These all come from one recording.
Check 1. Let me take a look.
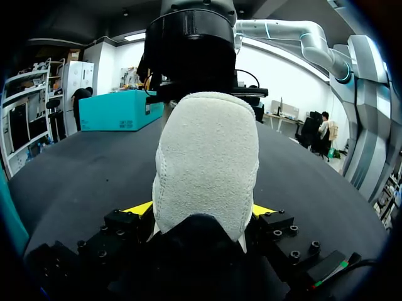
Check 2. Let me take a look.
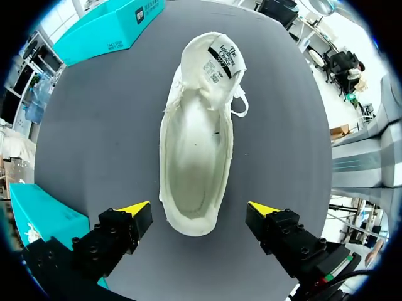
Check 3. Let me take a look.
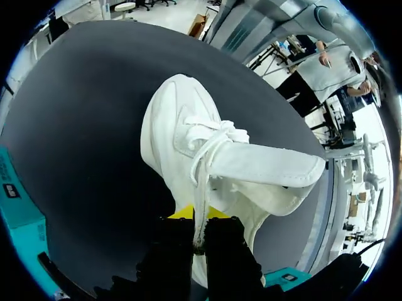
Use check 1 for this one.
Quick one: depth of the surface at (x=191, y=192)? 67 mm
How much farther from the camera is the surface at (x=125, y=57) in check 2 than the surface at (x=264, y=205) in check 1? 81 mm
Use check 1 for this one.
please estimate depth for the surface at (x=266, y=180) 209 mm
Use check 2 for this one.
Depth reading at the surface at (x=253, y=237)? 214 mm
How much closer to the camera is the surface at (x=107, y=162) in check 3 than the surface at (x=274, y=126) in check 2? 54 mm
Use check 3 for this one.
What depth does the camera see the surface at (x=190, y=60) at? 298 mm
